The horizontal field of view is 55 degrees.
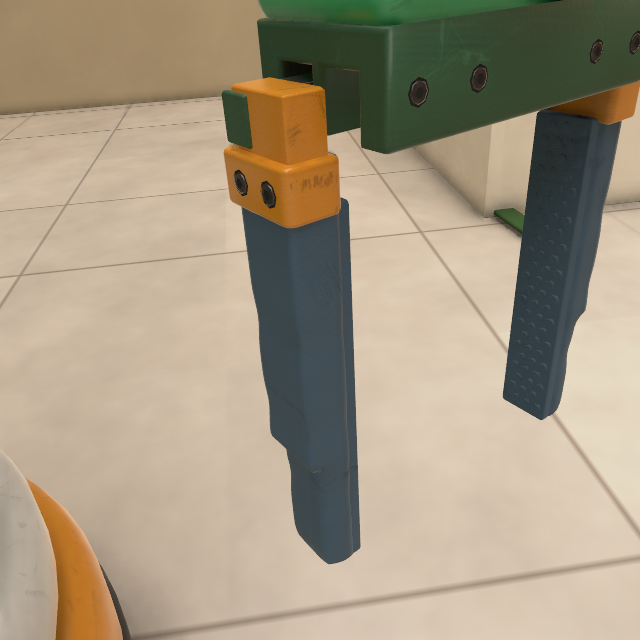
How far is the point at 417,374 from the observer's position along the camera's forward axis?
2.053 feet

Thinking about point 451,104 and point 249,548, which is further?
point 249,548

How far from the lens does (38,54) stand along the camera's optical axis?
1.851m

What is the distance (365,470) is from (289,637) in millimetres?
156

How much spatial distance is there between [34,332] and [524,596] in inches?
24.21

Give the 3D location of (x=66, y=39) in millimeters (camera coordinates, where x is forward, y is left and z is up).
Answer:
(1841, 766, 847)

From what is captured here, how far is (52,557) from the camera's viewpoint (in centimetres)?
29.4

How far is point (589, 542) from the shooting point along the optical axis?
440 millimetres

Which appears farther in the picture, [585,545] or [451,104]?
[585,545]

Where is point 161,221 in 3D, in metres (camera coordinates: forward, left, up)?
(1.043, 0.271, 0.169)

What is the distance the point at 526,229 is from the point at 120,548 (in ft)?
1.317

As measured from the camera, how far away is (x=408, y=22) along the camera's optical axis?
0.314 feet

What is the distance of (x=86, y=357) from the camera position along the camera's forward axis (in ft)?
2.262

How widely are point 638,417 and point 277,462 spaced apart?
0.327 meters

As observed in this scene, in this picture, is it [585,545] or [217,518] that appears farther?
[217,518]

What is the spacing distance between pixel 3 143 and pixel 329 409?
1750 mm

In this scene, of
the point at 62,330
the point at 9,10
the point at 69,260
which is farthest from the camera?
the point at 9,10

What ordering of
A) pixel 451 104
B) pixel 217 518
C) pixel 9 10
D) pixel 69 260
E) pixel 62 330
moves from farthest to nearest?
pixel 9 10 > pixel 69 260 > pixel 62 330 > pixel 217 518 > pixel 451 104

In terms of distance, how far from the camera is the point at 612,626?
0.386 meters

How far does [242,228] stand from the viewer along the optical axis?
0.994 metres

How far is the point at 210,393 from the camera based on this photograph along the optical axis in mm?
619

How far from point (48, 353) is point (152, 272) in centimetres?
21.3

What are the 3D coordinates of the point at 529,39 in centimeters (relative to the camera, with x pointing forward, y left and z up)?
(11.3, -3.9, 5.2)
